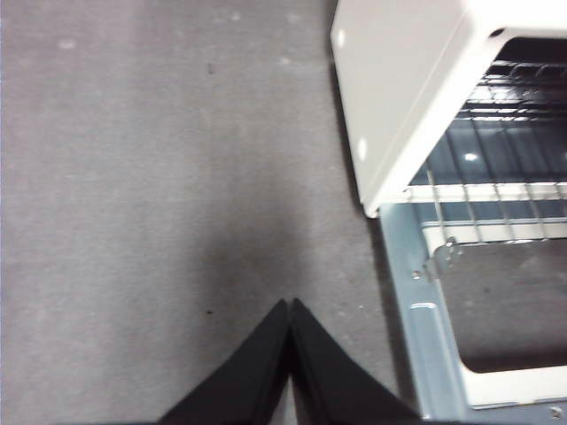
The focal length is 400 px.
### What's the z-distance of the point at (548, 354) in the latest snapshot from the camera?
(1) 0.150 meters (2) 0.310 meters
(2)

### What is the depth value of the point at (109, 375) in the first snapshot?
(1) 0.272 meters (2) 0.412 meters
(1)

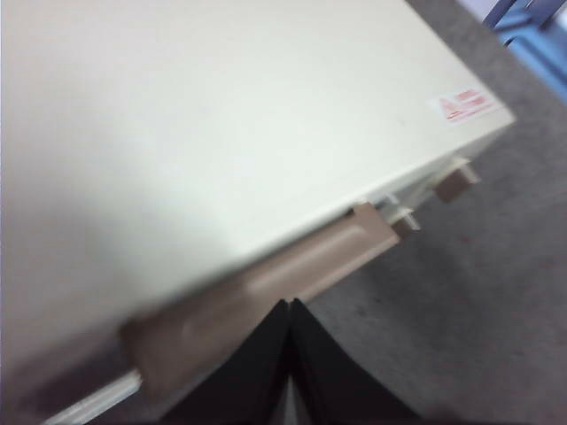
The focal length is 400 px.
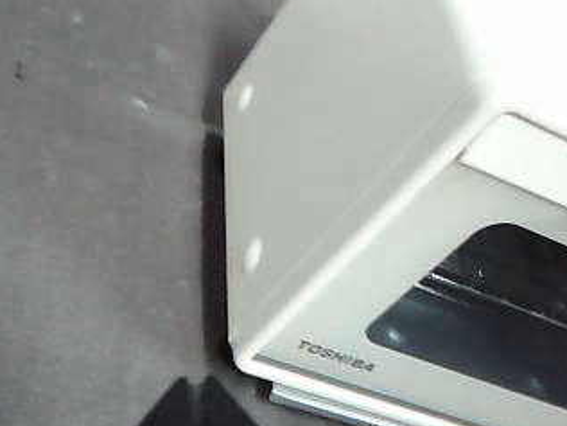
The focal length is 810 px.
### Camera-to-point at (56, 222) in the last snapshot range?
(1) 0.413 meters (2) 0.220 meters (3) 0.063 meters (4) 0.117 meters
(1)

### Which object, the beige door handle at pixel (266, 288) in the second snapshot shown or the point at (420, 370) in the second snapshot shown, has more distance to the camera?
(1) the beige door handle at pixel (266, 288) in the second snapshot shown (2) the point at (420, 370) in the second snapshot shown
(2)

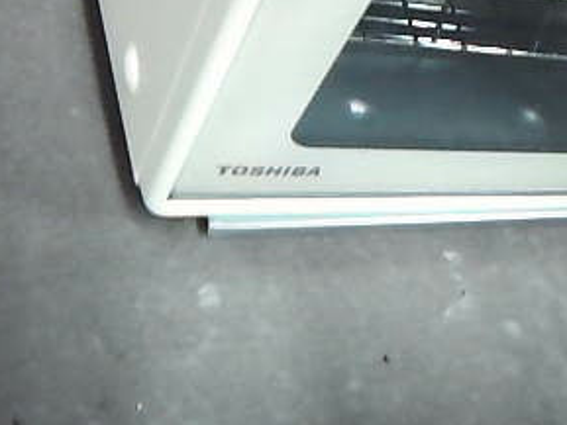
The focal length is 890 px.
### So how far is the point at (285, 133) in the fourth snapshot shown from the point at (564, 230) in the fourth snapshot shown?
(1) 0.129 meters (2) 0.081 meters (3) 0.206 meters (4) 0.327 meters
(3)

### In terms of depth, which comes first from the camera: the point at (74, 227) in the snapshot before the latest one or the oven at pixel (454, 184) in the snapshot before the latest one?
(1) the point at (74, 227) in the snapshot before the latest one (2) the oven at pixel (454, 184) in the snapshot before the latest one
(2)

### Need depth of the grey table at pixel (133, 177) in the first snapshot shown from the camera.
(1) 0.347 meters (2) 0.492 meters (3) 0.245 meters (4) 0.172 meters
(1)

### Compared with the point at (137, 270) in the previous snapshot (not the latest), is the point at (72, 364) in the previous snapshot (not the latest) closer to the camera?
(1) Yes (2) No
(1)

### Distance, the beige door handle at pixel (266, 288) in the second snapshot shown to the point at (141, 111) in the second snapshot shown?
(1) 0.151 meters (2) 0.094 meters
(2)

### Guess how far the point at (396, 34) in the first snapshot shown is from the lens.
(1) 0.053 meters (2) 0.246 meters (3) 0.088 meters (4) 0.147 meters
(2)

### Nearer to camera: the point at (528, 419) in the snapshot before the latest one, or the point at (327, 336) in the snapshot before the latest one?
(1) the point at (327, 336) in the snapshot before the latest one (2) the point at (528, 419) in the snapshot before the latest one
(1)

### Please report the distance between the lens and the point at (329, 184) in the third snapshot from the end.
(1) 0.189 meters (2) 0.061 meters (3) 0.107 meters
(1)

